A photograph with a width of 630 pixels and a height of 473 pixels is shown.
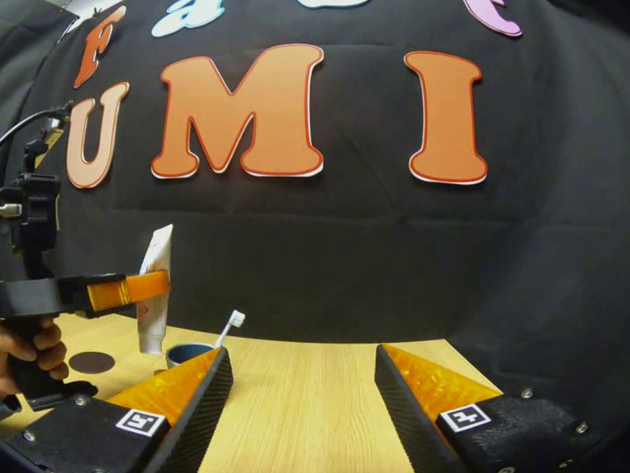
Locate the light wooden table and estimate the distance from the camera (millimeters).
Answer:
(304,443), 260 millimeters

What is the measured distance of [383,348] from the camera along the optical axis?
0.139 m

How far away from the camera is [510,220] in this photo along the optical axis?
0.481 meters

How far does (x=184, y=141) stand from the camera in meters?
0.520

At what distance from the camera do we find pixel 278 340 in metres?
0.584

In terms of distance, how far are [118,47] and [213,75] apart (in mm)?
438

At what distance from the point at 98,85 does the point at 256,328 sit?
0.883m

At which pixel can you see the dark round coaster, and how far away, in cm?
(92, 362), 35.3 cm

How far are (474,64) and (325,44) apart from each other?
327 mm

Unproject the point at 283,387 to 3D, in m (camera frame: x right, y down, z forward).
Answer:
(-0.047, 0.280, 0.398)

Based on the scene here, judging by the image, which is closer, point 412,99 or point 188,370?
point 188,370

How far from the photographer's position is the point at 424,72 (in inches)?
17.67

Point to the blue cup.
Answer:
[187,353]

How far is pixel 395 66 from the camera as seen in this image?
1.500ft

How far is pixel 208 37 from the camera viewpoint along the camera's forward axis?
19.08 inches

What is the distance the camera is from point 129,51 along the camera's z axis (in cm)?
50.2

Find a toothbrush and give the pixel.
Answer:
(232, 321)

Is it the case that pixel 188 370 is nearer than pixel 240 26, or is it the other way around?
pixel 188 370

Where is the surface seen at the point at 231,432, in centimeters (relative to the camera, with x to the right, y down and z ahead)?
(-10.2, 28.9, 26.9)

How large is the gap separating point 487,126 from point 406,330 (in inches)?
20.12
